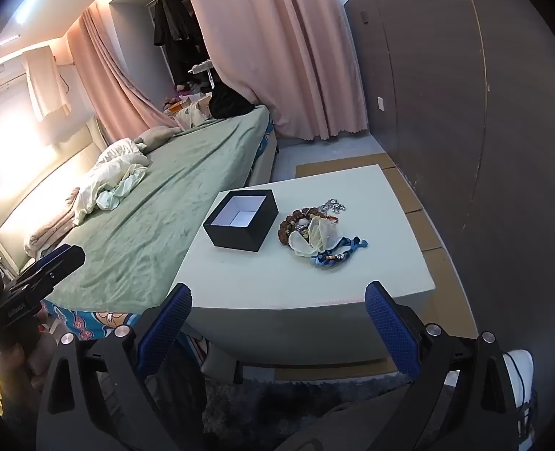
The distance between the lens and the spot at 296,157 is 176.0 centimeters.
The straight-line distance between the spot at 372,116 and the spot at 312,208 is 157.1 centimeters.
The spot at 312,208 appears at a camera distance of 43.0 centimeters.
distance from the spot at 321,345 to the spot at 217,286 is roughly 23.1 centimeters
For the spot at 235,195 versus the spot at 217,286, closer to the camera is the spot at 217,286.
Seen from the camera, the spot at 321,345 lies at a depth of 38.9 centimeters.
